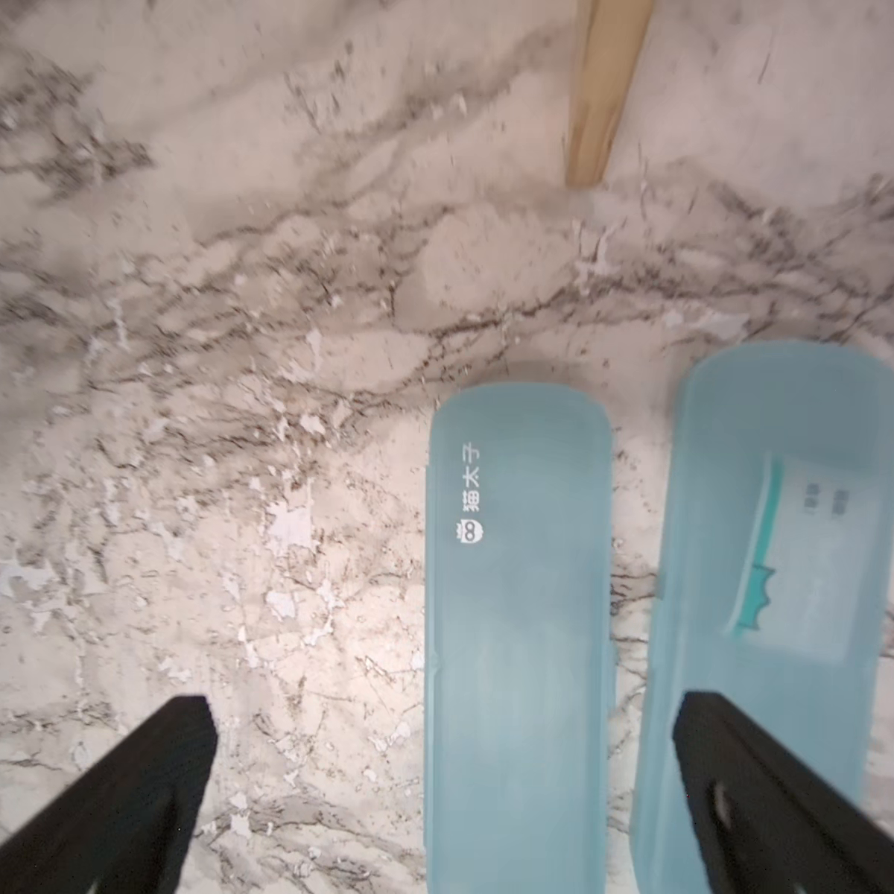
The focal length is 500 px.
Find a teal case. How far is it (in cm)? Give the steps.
Pixel: (518, 473)
Edges: (426, 638), (609, 639)
Span in pixels = sqrt((609 - 426)^2 + (639 - 638)^2) = 183 px
Physical span: about 7.5 cm
Depth = focal length * physical span / span in pixels = 500 * 7.5 / 183 = 20.5 cm
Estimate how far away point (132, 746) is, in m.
0.081
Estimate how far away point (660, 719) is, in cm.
20.3
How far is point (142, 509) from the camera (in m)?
0.253
